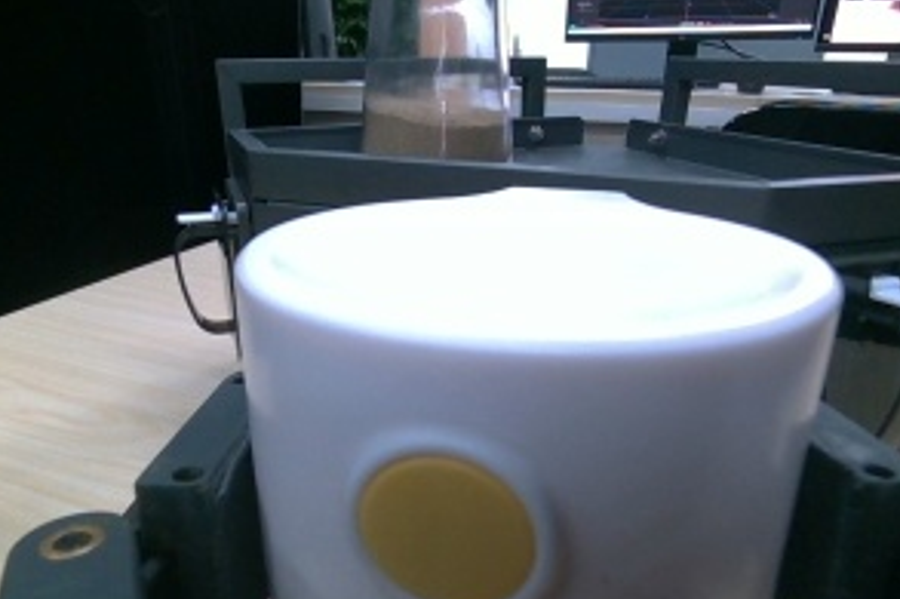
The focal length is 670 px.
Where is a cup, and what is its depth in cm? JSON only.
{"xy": [536, 354], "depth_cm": 5.3}
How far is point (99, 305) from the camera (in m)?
0.537
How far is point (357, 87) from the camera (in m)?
1.676
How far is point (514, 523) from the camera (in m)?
0.058
